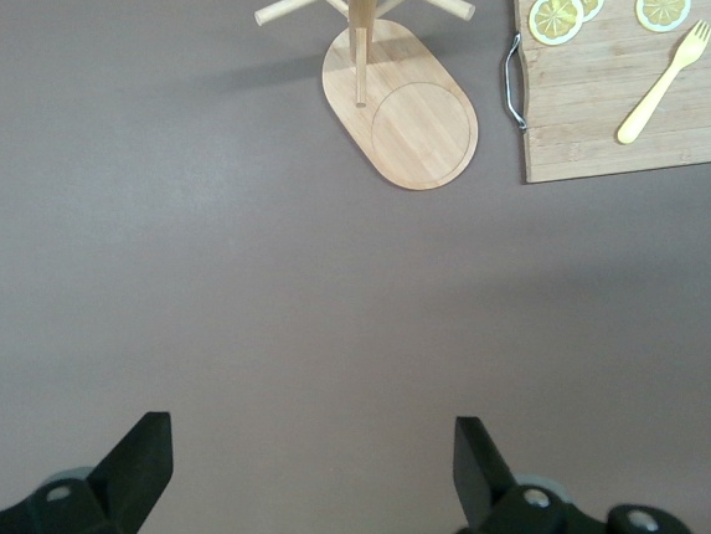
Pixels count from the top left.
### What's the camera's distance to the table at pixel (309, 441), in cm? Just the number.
64.7

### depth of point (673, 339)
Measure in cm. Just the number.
63.0

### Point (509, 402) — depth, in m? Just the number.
0.640

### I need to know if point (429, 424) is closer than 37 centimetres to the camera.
nope

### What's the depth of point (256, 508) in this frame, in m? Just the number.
0.661

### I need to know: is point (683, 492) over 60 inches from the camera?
nope

